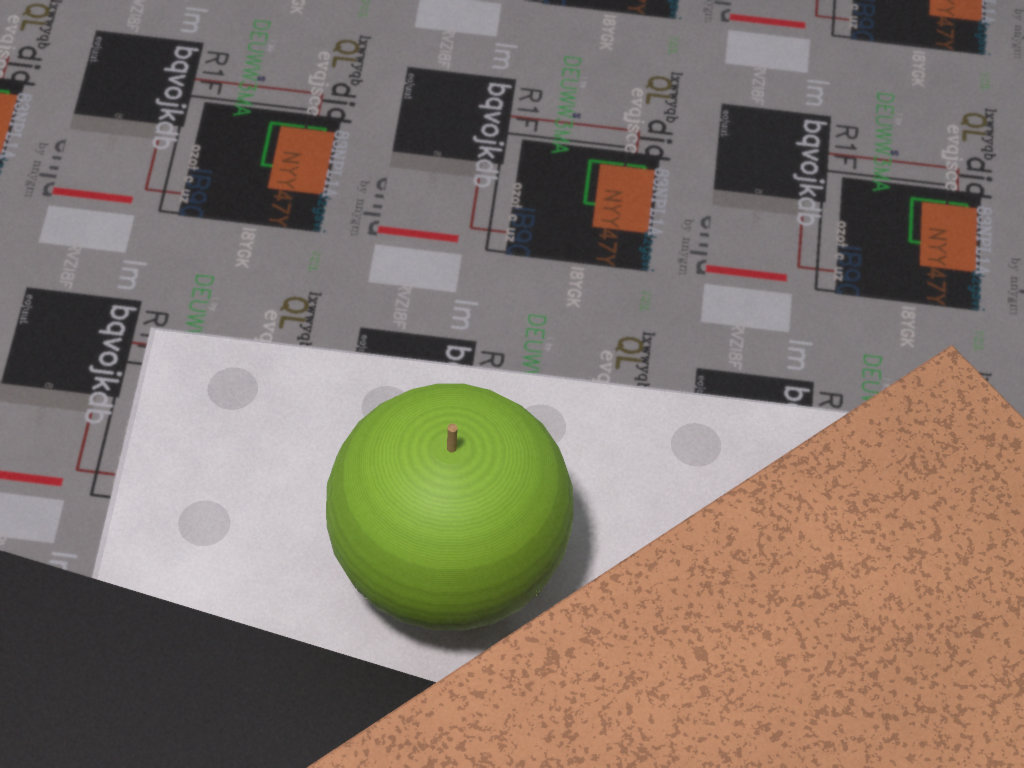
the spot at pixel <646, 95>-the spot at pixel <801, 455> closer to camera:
The spot at pixel <801, 455>.
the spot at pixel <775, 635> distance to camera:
0.60 metres.
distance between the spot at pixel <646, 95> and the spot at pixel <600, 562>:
0.90 metres.
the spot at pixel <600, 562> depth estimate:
0.70 metres.
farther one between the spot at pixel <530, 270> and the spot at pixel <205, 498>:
The spot at pixel <530, 270>.
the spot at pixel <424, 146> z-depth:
1.53 metres.
